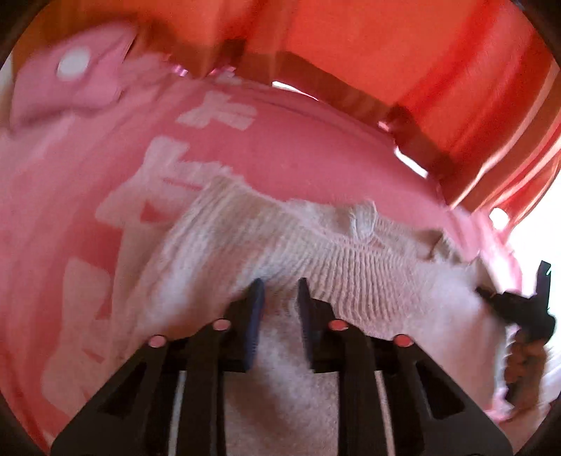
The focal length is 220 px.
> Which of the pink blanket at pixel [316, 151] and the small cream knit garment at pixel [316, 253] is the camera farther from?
The pink blanket.
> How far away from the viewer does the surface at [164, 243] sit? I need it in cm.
About 11.4 cm.
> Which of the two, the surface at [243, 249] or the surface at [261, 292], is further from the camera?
The surface at [243, 249].
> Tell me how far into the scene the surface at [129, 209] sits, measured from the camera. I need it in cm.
About 13.8 cm.
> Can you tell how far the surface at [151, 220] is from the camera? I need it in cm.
About 14.2 cm.
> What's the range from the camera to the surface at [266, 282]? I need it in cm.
About 13.0 cm.
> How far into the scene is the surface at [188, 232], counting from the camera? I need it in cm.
About 12.5 cm.
